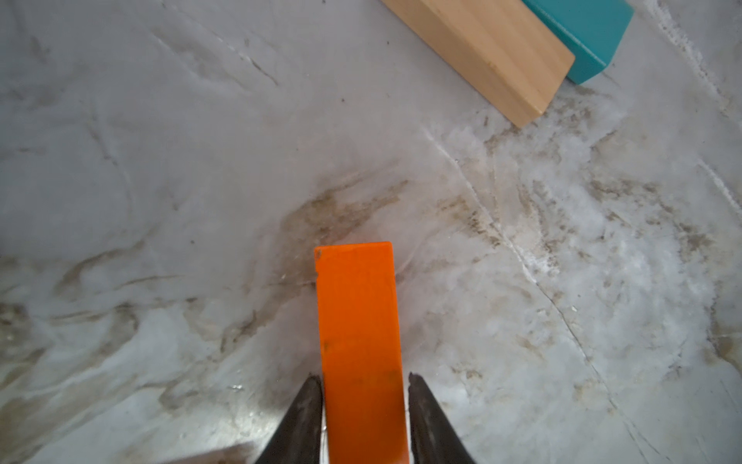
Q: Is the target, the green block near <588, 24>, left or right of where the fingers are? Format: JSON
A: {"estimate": "right"}
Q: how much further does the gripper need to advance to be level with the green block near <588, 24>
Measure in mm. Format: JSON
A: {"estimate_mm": 76}
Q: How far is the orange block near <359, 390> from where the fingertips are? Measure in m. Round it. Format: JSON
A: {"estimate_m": 0.01}
